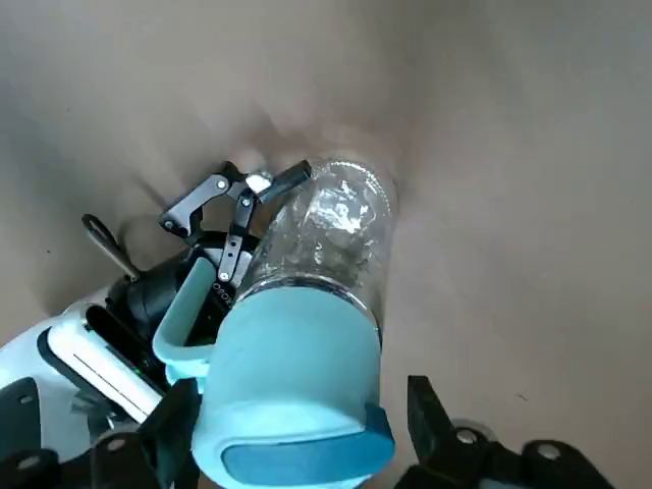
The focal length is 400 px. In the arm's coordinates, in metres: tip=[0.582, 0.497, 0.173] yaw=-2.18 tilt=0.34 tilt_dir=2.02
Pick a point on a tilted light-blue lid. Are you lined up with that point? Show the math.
Tilted light-blue lid: at (289, 376)
Going straight down, the gripper lands at: (305, 384)
Error right in the image ≈ 0.003 m
Error up in the image ≈ 0.030 m
Image right, in the arm's axes = (cos(yaw), sin(yaw)) = (cos(-2.18), sin(-2.18)) = (-0.572, -0.820)
Image up, in the arm's axes = (-sin(yaw), cos(yaw)) = (0.820, -0.572)
Move = error right * image right + error up * image up = 0.003 * (-0.572, -0.820) + 0.030 * (0.820, -0.572) = (0.023, -0.020) m
New position = tip + move = (0.582, 0.497) + (0.023, -0.020) = (0.605, 0.477) m
Distance to move = sqrt(0.023^2 + (-0.020)^2) = 0.030 m
Lined up (within 0.02 m)? 0.030 >= 0.02, so no
